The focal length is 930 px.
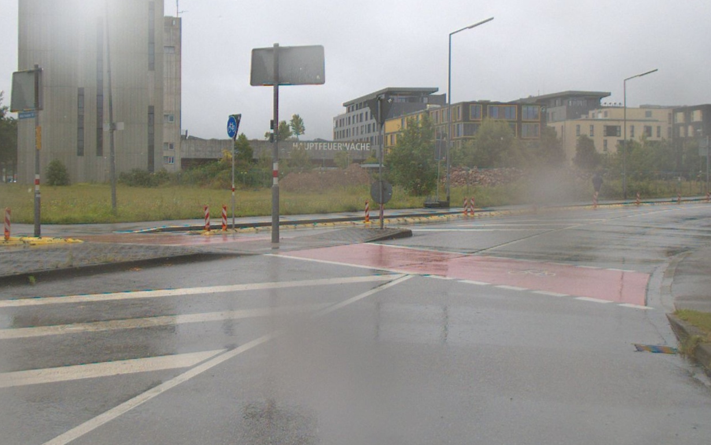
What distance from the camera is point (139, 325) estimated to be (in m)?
9.82

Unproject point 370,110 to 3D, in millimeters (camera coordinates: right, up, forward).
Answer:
(388, 2778, 24302)

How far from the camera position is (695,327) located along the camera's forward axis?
32.6 feet

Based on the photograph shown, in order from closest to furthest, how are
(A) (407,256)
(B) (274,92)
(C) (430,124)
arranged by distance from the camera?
(A) (407,256) → (B) (274,92) → (C) (430,124)

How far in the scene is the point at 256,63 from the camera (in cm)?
2087

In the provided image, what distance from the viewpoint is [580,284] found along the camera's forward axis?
14.8 metres

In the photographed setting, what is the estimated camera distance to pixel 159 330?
9.94 metres

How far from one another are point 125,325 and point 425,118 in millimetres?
49855

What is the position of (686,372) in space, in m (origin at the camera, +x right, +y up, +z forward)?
(2.83, -1.22, 8.24)

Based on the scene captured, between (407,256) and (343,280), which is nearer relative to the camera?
(343,280)

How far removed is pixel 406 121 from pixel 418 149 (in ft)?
5.99

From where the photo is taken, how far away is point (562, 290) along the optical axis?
46.1 ft

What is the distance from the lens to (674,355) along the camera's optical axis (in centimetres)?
916

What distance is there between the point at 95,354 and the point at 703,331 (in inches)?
238

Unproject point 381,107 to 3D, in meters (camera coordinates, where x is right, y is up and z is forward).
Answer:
(0.66, 2.82, 24.06)

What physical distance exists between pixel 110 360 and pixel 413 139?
52310mm

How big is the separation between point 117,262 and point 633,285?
8.11m

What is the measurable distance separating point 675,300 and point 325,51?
9706mm

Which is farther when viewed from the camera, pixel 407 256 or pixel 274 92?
pixel 274 92

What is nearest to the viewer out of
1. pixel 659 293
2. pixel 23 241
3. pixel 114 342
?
pixel 114 342

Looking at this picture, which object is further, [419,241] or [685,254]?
[419,241]

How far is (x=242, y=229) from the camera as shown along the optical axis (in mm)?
30901

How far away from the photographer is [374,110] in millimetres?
24230
